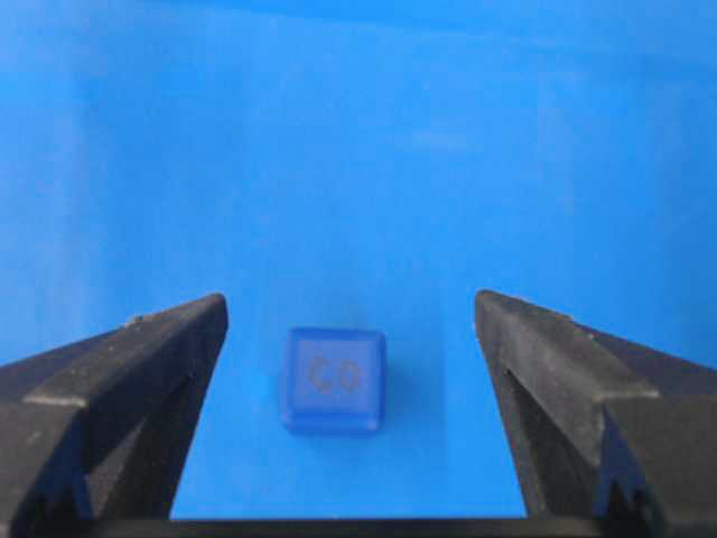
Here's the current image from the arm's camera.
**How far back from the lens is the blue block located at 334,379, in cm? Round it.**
28 centimeters

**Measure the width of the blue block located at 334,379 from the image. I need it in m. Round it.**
0.04 meters

